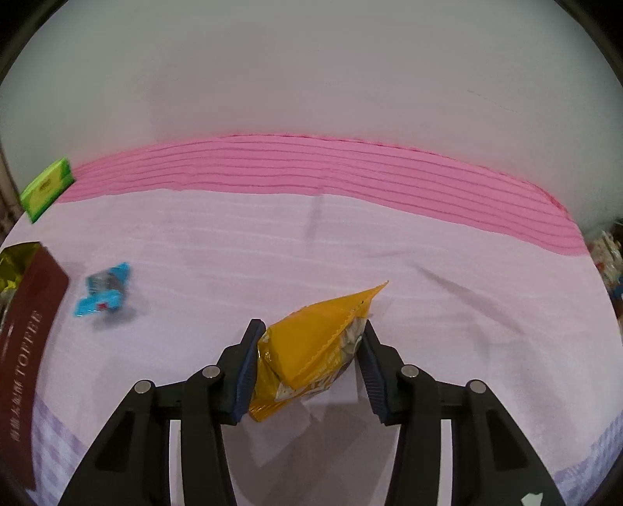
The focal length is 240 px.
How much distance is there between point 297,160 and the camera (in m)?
0.256

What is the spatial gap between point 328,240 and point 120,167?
14.49 inches

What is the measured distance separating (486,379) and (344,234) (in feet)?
0.482

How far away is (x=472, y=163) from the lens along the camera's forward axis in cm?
28.0

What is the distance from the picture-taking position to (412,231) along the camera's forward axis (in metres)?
0.189

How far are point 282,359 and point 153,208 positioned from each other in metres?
0.211

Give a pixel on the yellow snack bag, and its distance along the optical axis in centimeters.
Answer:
[312,346], 8.6 centimeters

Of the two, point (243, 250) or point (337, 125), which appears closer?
point (243, 250)

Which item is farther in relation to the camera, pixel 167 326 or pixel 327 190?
pixel 327 190

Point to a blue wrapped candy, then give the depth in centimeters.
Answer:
(103, 290), 11.1 centimeters

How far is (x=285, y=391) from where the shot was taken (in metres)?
0.083

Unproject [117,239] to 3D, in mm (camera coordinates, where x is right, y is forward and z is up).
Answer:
(-183, 175, 24)

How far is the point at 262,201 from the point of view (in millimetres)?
207

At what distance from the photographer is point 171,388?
68 millimetres

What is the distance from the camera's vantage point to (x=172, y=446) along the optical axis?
8.2 centimetres

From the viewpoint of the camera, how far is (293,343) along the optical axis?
3.44 inches

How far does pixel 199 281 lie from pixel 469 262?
0.209 meters

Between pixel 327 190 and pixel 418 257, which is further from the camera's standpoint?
pixel 327 190

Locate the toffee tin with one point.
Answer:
(27,350)

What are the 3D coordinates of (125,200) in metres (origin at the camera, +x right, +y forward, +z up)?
(-0.218, 0.217, 0.076)
